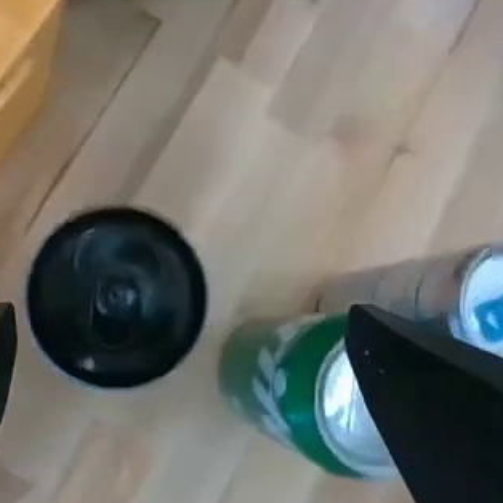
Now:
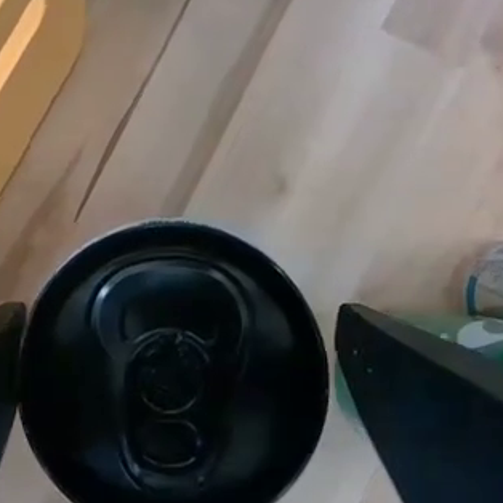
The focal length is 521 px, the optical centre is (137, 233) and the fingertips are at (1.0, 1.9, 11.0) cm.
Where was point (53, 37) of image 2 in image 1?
[26, 94]
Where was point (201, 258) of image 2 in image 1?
[140, 232]
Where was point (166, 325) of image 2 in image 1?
[121, 263]
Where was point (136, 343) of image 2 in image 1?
[102, 273]
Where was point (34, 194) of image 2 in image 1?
out of view
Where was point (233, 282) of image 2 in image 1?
[157, 247]
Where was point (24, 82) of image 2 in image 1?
[4, 120]
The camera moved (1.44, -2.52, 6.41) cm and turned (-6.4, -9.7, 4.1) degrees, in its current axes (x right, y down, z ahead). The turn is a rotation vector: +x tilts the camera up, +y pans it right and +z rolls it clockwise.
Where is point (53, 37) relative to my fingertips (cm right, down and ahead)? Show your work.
In image 1: (26, 94)
Lens distortion: small
Without the rotation = (26, 94) rotated by (6.4, 9.7, -4.1) degrees = (102, 39)
Parallax in x = 102 - 53 = 49 px
Pixels from centre = 102 - 137 = -35 px
Depth = (focal length * move right - pixels from centre * move ahead) / parallax = (521 * 1.44 - (-35) * 6.41) / 49 = (750.24 - (-224.35)) / 49 = 974.59 / 49 = 19.9 cm
Right of the camera = (x - centre x) * depth / focal length = (53 - 137) * 19.9 / 521 = -3.2 cm
Down from the camera = (y - centre y) * depth / focal length = (37 - 233) * 19.9 / 521 = -7.5 cm
From the fingertips = (right, down, depth) - fingertips = (-3.2, -7.5, 19.9) - (1.0, 1.9, 11.0) = (-4.2, -9.4, 8.9) cm
Between the fingers? no
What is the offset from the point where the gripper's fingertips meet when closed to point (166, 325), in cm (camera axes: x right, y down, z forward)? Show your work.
In image 1: (121, 263)
Lens distortion: small
Without the rotation = (121, 263) rotated by (6.4, 9.7, -4.1) degrees = (210, 203)
Parallax in y = 203 - 325 = -122 px
Pixels from centre = 203 - 233 = -30 px
Depth = (focal length * move down - pixels from centre * move ahead) / parallax = (521 * (-2.52) - (-30) * 6.41) / (-122) = (-1312.92 - (-192.3)) / (-122) = -1120.62 / (-122) = 9.2 cm
Right of the camera = (x - centre x) * depth / focal length = (166 - 137) * 9.2 / 521 = 0.5 cm
Down from the camera = (y - centre y) * depth / focal length = (325 - 233) * 9.2 / 521 = 1.6 cm
From the fingertips = (right, down, depth) - fingertips = (0.5, 1.6, 9.2) - (1.0, 1.9, 11.0) = (-0.5, -0.3, -1.8) cm
Between the fingers? yes
